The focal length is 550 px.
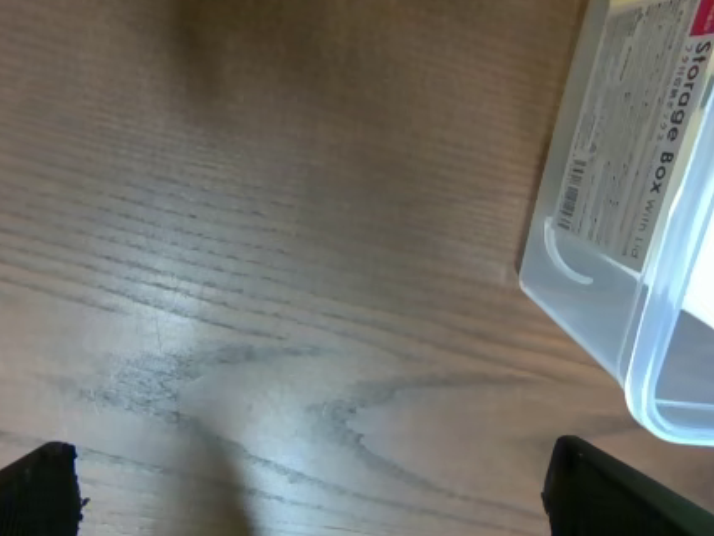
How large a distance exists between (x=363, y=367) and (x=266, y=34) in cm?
14.8

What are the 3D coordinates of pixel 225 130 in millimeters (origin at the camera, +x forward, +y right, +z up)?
(211, -52, 54)

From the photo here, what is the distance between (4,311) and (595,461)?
0.225 m

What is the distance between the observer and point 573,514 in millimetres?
89

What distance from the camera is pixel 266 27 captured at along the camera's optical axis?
0.668ft

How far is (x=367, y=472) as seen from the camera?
0.893 ft

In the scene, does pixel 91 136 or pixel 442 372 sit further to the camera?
pixel 442 372

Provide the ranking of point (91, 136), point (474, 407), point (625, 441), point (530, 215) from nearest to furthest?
point (91, 136)
point (530, 215)
point (474, 407)
point (625, 441)

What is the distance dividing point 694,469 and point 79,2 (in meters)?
0.370

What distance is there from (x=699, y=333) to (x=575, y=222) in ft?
0.196

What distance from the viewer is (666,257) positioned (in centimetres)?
15.5

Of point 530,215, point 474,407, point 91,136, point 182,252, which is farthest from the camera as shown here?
point 474,407

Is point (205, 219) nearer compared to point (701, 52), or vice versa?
point (701, 52)

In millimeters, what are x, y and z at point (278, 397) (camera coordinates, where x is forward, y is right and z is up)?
(250, -37, -60)

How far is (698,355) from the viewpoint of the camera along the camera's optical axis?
20.8 centimetres

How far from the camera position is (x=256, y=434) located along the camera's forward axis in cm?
25.4

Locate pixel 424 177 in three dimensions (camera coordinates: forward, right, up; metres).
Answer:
(0.233, 0.027, 0.038)

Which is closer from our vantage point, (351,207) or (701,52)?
(701,52)

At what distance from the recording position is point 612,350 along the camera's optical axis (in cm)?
17.4

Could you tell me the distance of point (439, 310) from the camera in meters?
0.253

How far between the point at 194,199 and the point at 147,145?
0.027m

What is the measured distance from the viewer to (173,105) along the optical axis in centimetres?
20.5

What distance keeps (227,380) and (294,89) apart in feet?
0.424
